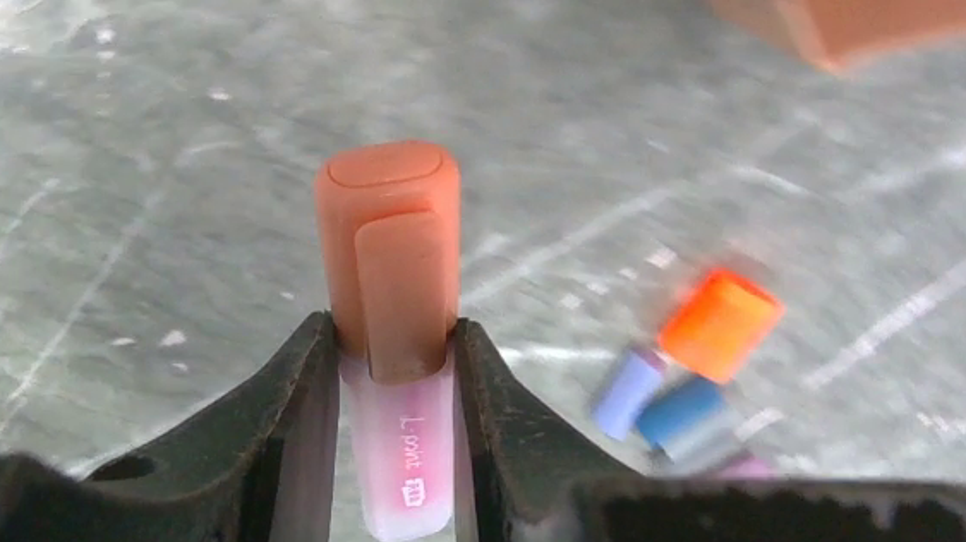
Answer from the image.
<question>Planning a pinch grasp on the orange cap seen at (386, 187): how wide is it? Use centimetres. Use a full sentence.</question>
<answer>The orange cap seen at (386, 187) measures 2.2 cm across.</answer>
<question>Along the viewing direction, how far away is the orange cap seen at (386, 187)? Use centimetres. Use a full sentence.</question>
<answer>From the viewpoint of this photo, the orange cap seen at (386, 187) is 11.2 cm away.</answer>
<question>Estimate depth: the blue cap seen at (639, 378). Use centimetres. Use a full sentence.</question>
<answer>The distance between the camera and the blue cap seen at (639, 378) comes out to 24.2 cm.</answer>
